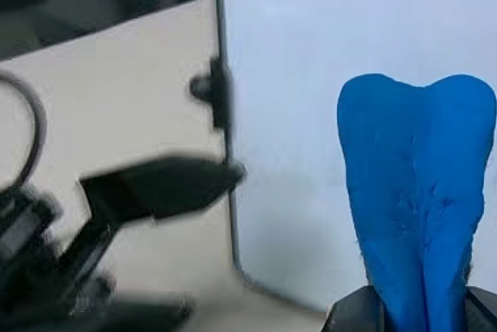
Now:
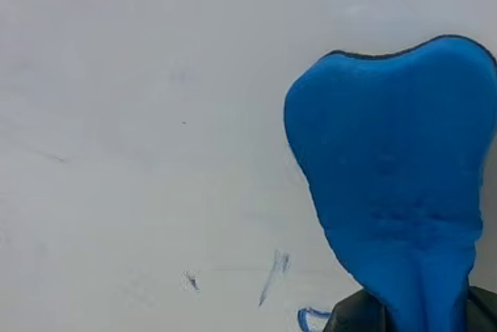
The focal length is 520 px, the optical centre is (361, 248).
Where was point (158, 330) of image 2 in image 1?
hidden
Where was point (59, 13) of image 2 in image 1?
[429, 38]
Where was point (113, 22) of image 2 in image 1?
[460, 39]
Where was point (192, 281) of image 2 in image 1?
hidden
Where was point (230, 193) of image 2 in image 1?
out of view
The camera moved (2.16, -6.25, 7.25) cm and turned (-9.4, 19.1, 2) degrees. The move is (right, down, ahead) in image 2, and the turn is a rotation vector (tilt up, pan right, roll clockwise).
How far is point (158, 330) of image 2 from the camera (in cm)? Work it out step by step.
Same point in image 1: hidden, so can't triangulate
Estimated depth ≈ 15.9 cm
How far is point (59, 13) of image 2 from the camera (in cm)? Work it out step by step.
Same point in image 1: (429, 38)
Lens distortion: small
Corrected for the turn = (429, 38) rotated by (9.4, -19.1, -2) degrees = (242, -74)
Disparity in x = 242 − 59 = 183 px
Pixels from centre = 242 − 361 = -119 px
Depth = (focal length × move right − pixels from centre × move ahead) / disparity = (520 × 2.16 − (-119) × 7.25) / 183 = (1123.2 − (-862.75)) / 183 = 1985.95 / 183 = 10.9 cm
